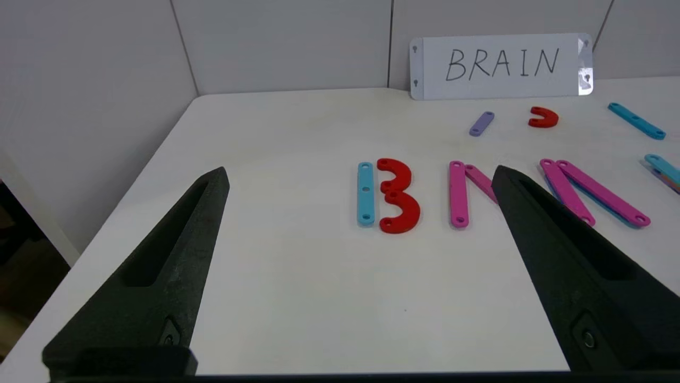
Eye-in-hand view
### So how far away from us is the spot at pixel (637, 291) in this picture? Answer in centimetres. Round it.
7 centimetres

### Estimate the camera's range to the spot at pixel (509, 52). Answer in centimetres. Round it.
62 centimetres

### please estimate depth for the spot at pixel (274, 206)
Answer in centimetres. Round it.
43 centimetres

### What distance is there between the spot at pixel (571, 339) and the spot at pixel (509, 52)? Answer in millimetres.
659 millimetres

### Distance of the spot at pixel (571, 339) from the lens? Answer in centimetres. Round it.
8 centimetres

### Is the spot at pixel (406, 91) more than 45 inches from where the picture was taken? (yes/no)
no

